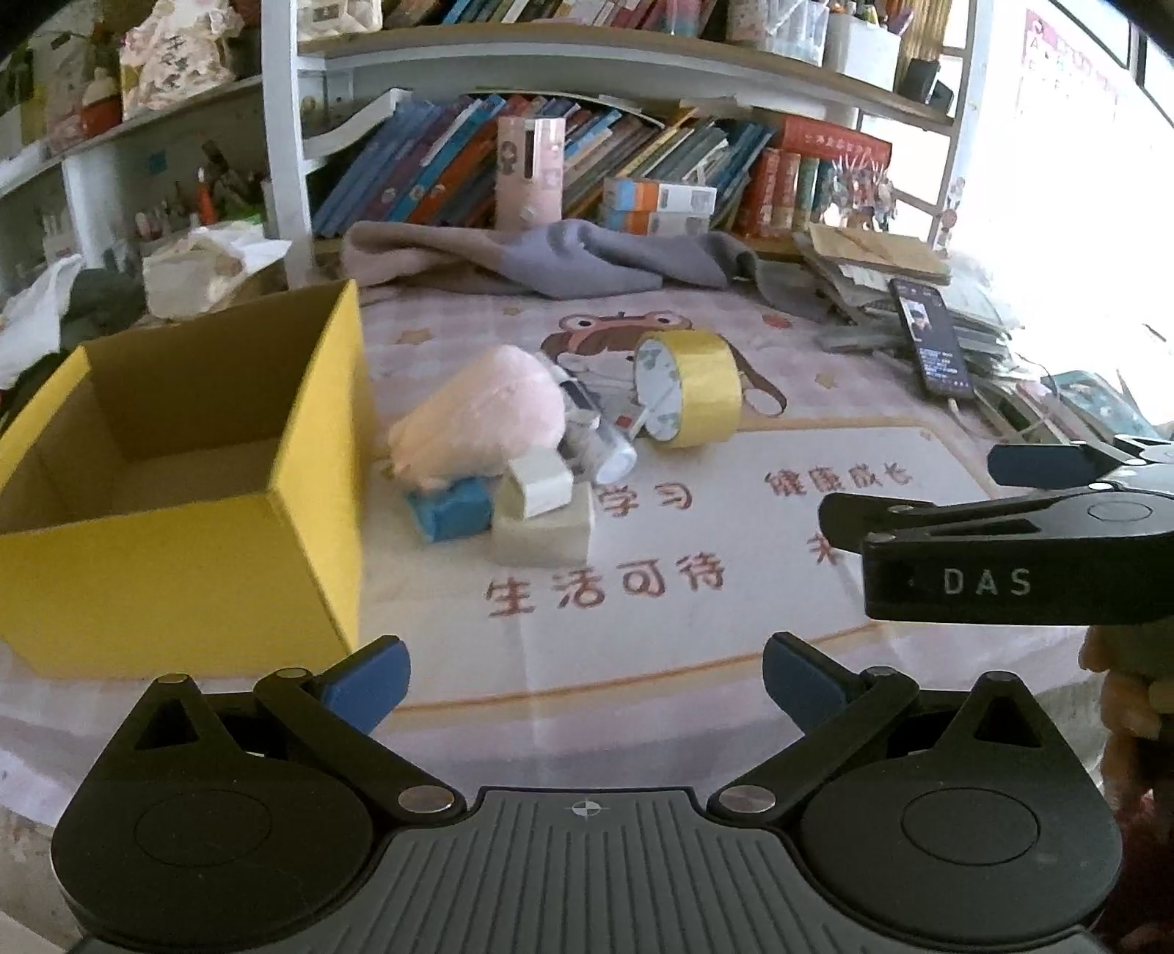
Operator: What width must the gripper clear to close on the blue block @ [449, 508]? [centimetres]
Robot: The blue block @ [449, 508]: about 3.1 centimetres.
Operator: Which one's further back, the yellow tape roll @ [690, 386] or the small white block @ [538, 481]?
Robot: The more distant is the yellow tape roll.
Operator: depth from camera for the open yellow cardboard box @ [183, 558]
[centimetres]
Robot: Maybe 16.8 centimetres.
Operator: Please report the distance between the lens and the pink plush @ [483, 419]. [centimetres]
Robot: The pink plush @ [483, 419] sits about 29.5 centimetres away.
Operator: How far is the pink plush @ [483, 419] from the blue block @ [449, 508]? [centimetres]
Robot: Approximately 5.3 centimetres.
